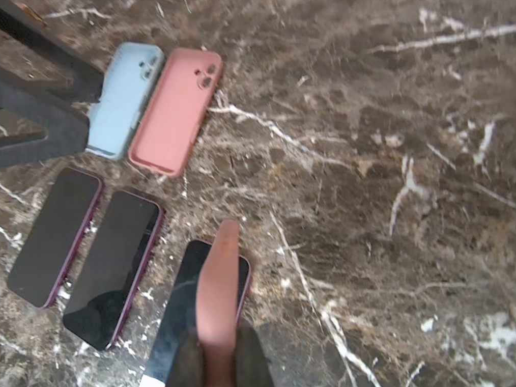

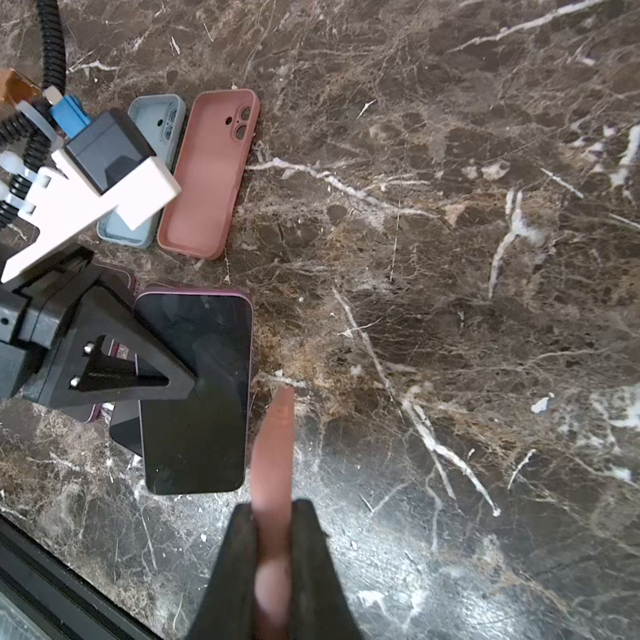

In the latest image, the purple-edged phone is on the left.
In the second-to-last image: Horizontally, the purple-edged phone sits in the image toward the left.
